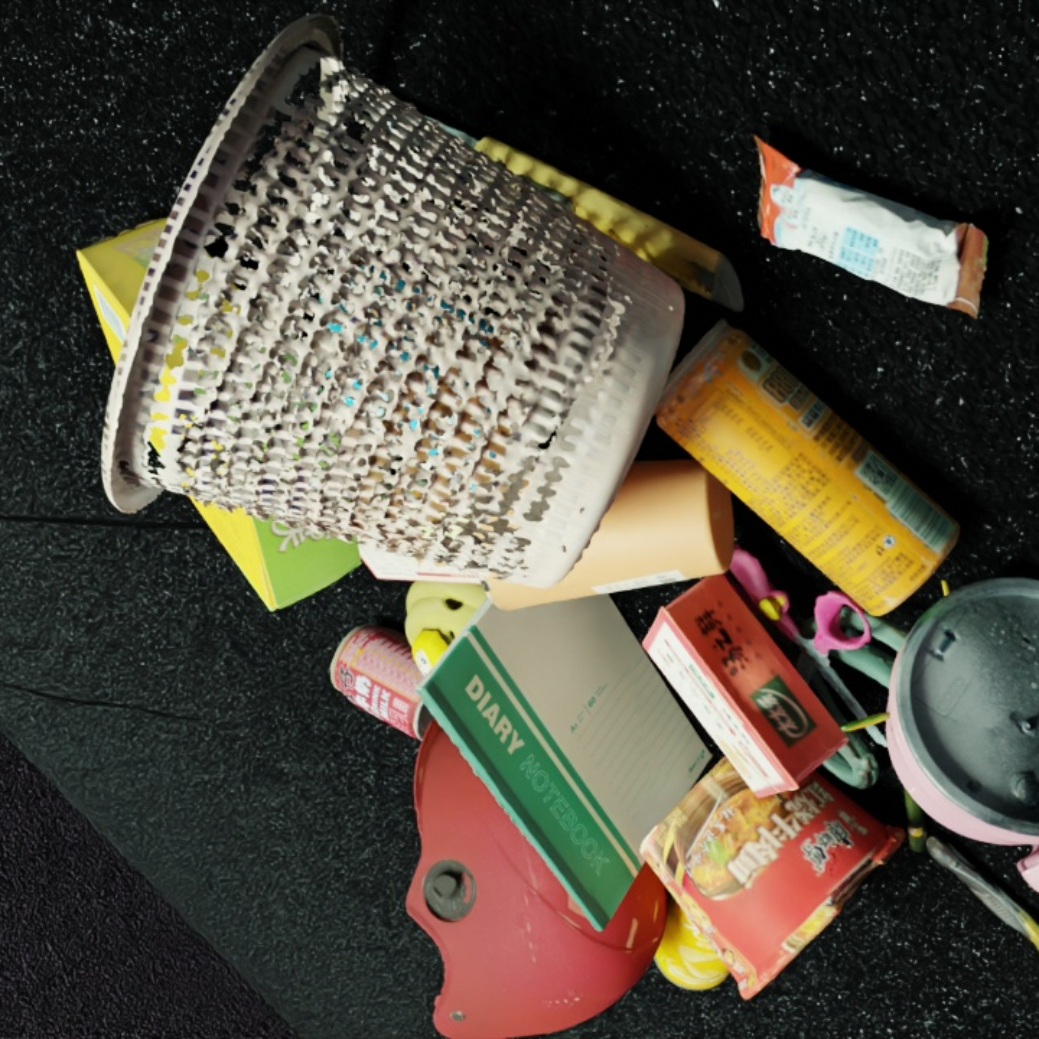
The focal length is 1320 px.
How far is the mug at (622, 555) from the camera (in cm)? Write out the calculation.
Edge pixels: (488, 583), (734, 541)
Real span across the view ≈ 12.9 cm
Span in pixels = sqrt((734 - 488)^2 + (583 - 541)^2) = 250 px
Distance = focal length * real span / span in pixels = 1320 * 12.9 / 250 = 68.1 cm
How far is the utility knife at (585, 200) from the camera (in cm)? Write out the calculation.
Edge pixels: (443, 127), (742, 290)
Real span across the view ≈ 15.8 cm
Span in pixels = sqrt((742 - 443)^2 + (290 - 127)^2) = 341 px
Distance = focal length * real span / span in pixels = 1320 * 15.8 / 341 = 61.2 cm
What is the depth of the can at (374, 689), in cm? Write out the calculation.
Edge pixels: (331, 661), (431, 720)
Real span across the view ≈ 9.2 cm
Span in pixels = sqrt((431 - 331)^2 + (720 - 661)^2) = 116 px
Distance = focal length * real span / span in pixels = 1320 * 9.2 / 116 = 104.7 cm
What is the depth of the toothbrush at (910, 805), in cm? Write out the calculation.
Edge pixels: (890, 629), (913, 852)
Real span across the view ≈ 12.6 cm
Span in pixels = sqrt((913 - 890)^2 + (852 - 629)^2) = 224 px
Distance = focal length * real span / span in pixels = 1320 * 12.6 / 224 = 74.2 cm
